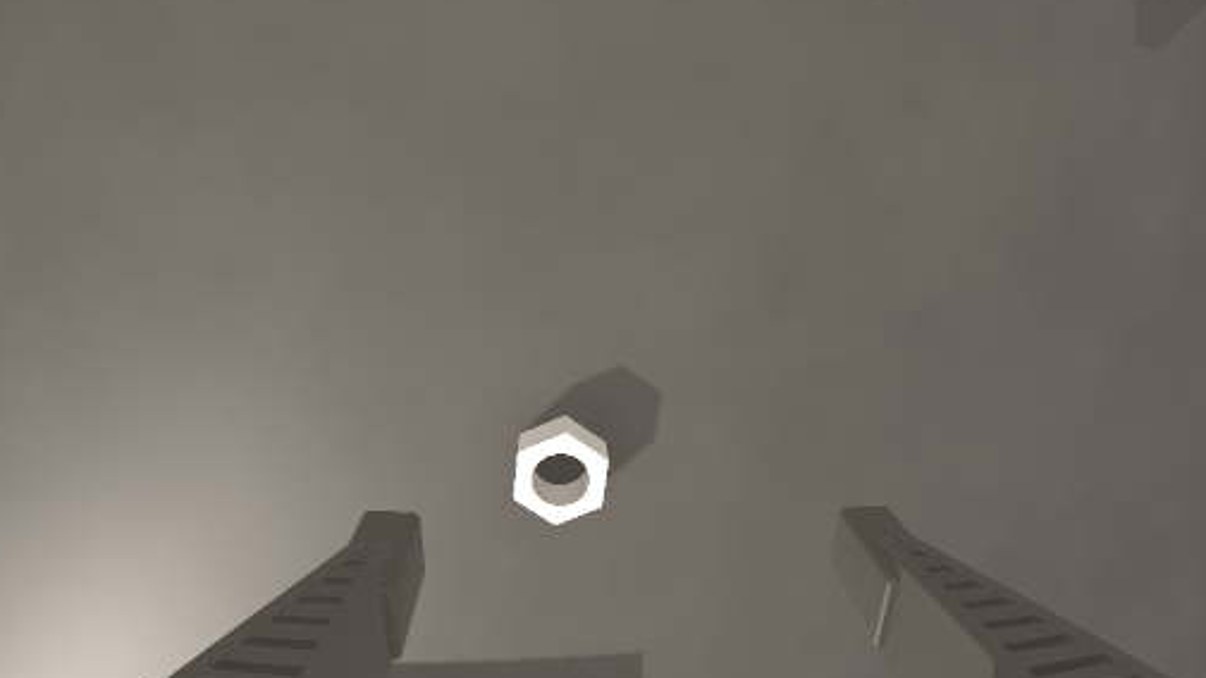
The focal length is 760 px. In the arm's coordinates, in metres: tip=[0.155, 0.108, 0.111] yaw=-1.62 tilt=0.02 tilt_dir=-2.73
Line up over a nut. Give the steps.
Nut: pixel (560, 495)
Spot straight below the gripper: (601, 377)
Gap right in the image: about -0.012 m
Gap up in the image: about -0.035 m
Image right, in the arm's axes = (cos(yaw), sin(yaw)) = (cos(-1.62), sin(-1.62)) = (-0.049, -0.999)
Image up, in the arm's axes = (-sin(yaw), cos(yaw)) = (0.999, -0.049)
Move = gap right * image right + gap up * image up = -0.012 * (-0.049, -0.999) + (-0.035) * (0.999, -0.049) = (-0.034, 0.014) m
Target = tip + move = (0.155, 0.108) + (-0.034, 0.014) = (0.121, 0.122) m
Length of the move = sqrt((-0.034)^2 + 0.014^2) = 0.037 m
Already lined up (within 0.02 m)? 0.037 >= 0.02, so no
